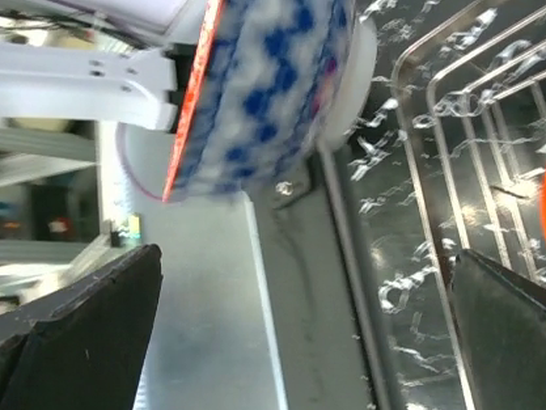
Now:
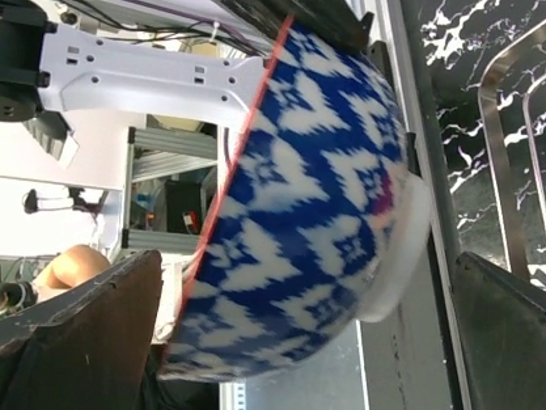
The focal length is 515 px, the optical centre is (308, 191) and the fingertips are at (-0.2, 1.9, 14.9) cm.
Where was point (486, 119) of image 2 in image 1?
[401, 106]
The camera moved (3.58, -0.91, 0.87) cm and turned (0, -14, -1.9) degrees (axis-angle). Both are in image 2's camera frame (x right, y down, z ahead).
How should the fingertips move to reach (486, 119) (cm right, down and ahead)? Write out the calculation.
Same point in image 1: (401, 106)
Lens distortion: small
Corrected for the turn = (401, 106) rotated by (0, 14, 1.9) degrees = (543, 105)
Disparity in x = 543 - 486 = 57 px
Pixels from centre = 543 - 308 = 235 px
Depth = (focal length * move right - pixels from centre * move ahead) / disparity = (515 * 3.58 - 235 * 0.87) / 57 = (1843.7 - 204.45) / 57 = 1639.25 / 57 = 28.8 cm
Right of the camera = (x - centre x) * depth / focal length = (486 - 308) * 28.8 / 515 = 10.0 cm
Down from the camera = (y - centre y) * depth / focal length = (119 - 191) * 28.8 / 515 = -4.0 cm
From the fingertips = (right, down, depth) - fingertips = (10.0, -4.0, 28.8) - (-0.2, 1.9, 14.9) = (10.2, -5.9, 13.9) cm
Between the fingers? no
